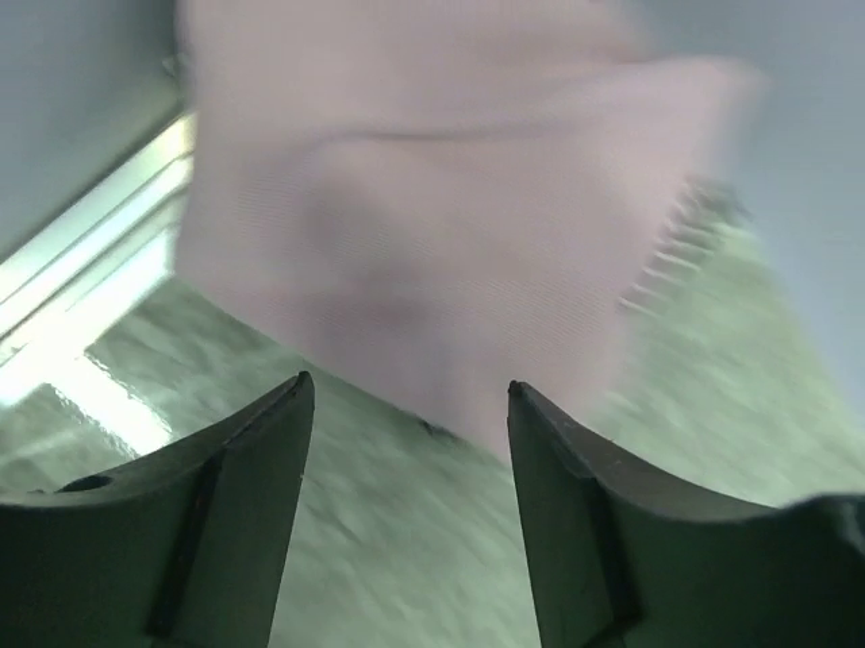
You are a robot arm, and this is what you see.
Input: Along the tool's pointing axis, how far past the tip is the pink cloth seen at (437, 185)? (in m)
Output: 0.108 meters
